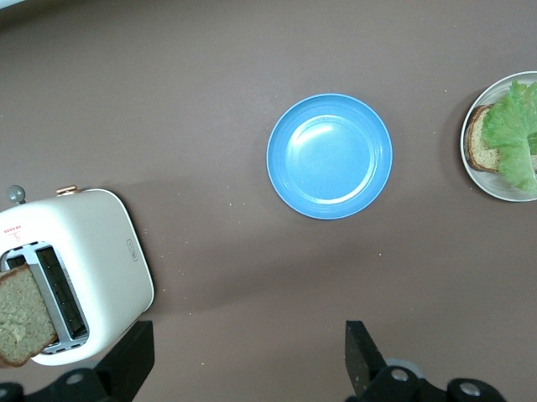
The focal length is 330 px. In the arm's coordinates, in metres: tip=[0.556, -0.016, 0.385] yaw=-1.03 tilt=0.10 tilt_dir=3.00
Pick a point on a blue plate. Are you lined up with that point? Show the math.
Blue plate: at (329, 151)
Where the gripper would land: (279, 203)
Error right in the picture: about 0.082 m
Error up in the picture: about 0.086 m
Picture right, in the arm's axes = (cos(yaw), sin(yaw)) = (cos(-1.03), sin(-1.03)) = (0.515, -0.857)
Picture up, in the arm's axes = (-sin(yaw), cos(yaw)) = (0.857, 0.515)
Move = error right * picture right + error up * picture up = 0.082 * (0.515, -0.857) + 0.086 * (0.857, 0.515) = (0.116, -0.026) m
Target = tip + move = (0.556, -0.016) + (0.116, -0.026) = (0.672, -0.042) m
Distance to move = sqrt(0.116^2 + (-0.026)^2) = 0.119 m
Lined up (within 0.02 m)? 0.119 >= 0.02, so no
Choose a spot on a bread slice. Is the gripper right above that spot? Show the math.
Bread slice: at (27, 328)
Where the gripper would land: (279, 203)
Error right in the picture: about -0.304 m
Error up in the picture: about -0.121 m
Picture right, in the arm's axes = (cos(yaw), sin(yaw)) = (cos(-1.03), sin(-1.03)) = (0.515, -0.857)
Picture up, in the arm's axes = (-sin(yaw), cos(yaw)) = (0.857, 0.515)
Move = error right * picture right + error up * picture up = -0.304 * (0.515, -0.857) + (-0.121) * (0.857, 0.515) = (-0.260, 0.198) m
Target = tip + move = (0.556, -0.016) + (-0.260, 0.198) = (0.296, 0.182) m
Distance to move = sqrt((-0.260)^2 + 0.198^2) = 0.327 m
Lined up (within 0.02 m)? 0.327 >= 0.02, so no
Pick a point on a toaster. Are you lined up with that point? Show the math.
Toaster: at (75, 238)
Where the gripper would land: (279, 203)
Error right in the picture: about -0.259 m
Error up in the picture: about -0.018 m
Picture right, in the arm's axes = (cos(yaw), sin(yaw)) = (cos(-1.03), sin(-1.03)) = (0.515, -0.857)
Picture up, in the arm's axes = (-sin(yaw), cos(yaw)) = (0.857, 0.515)
Move = error right * picture right + error up * picture up = -0.259 * (0.515, -0.857) + (-0.018) * (0.857, 0.515) = (-0.149, 0.213) m
Target = tip + move = (0.556, -0.016) + (-0.149, 0.213) = (0.407, 0.197) m
Distance to move = sqrt((-0.149)^2 + 0.213^2) = 0.260 m
Lined up (within 0.02 m)? 0.260 >= 0.02, so no
